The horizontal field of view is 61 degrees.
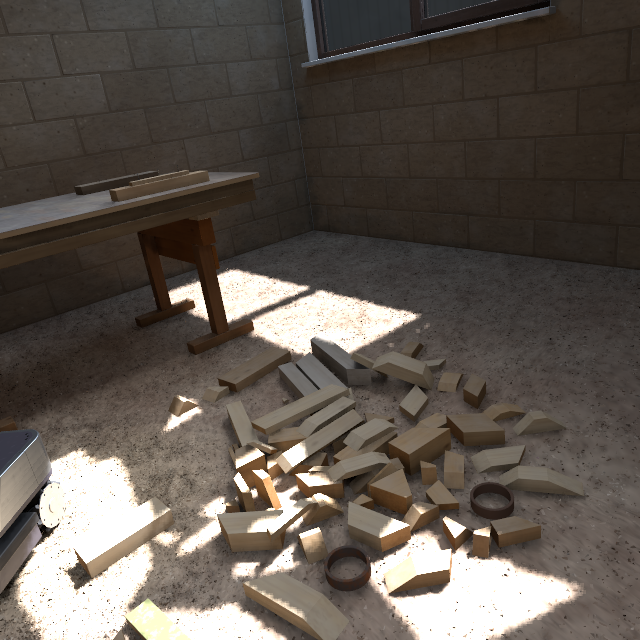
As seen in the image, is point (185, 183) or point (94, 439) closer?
point (94, 439)

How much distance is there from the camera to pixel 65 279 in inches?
134.70

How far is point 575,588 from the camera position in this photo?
1.160 metres

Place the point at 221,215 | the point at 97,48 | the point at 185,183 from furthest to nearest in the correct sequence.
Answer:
1. the point at 221,215
2. the point at 97,48
3. the point at 185,183

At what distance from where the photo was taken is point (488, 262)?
3.237m

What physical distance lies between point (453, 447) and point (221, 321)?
1354mm

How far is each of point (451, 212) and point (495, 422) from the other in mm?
2079

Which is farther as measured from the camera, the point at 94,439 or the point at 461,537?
the point at 94,439

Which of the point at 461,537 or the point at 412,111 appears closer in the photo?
the point at 461,537

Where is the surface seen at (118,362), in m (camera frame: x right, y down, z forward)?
(-0.970, 0.205, 2.628)

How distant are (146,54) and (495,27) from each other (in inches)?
83.37

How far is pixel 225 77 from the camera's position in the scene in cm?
385.2

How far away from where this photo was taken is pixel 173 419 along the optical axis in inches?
80.52

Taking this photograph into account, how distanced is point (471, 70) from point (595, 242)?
1.185m

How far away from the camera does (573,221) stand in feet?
9.681

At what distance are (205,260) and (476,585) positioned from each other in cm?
178.0

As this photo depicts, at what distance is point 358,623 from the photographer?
3.783 ft

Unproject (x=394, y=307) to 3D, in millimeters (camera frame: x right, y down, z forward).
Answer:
(381, -64, 2790)

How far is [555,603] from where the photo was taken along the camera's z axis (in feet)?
3.710

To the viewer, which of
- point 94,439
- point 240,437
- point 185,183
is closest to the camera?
point 240,437

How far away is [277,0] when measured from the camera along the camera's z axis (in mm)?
3998

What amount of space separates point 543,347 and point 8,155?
299.1 centimetres

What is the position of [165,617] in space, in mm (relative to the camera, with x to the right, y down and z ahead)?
(-341, 658, 1206)
